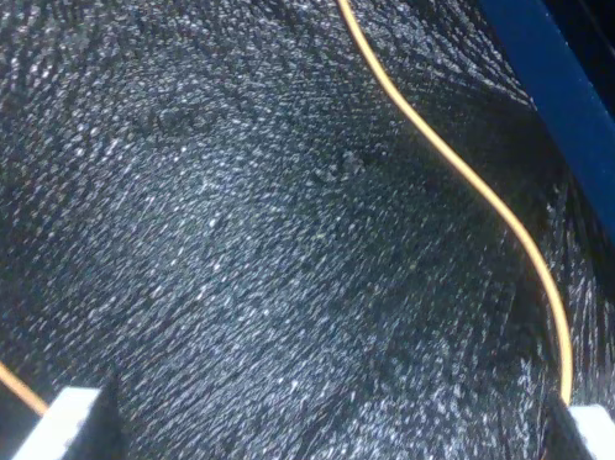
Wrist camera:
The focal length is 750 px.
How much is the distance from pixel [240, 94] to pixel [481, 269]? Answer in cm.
21.4
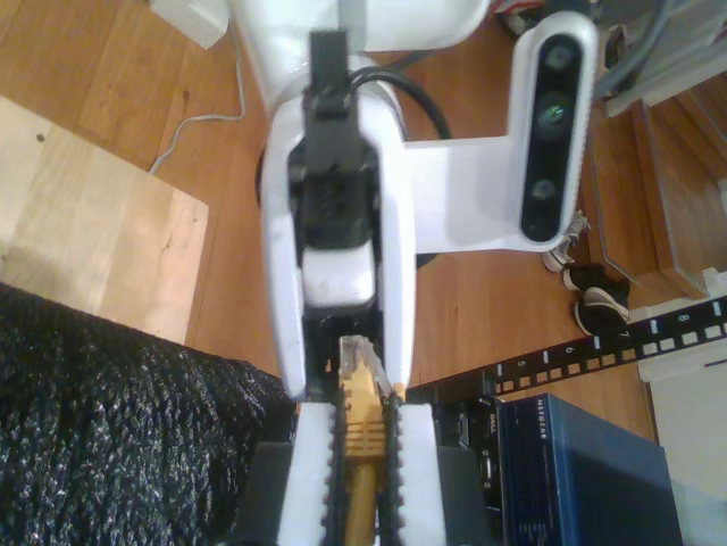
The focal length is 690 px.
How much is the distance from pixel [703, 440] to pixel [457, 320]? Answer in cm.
131.2
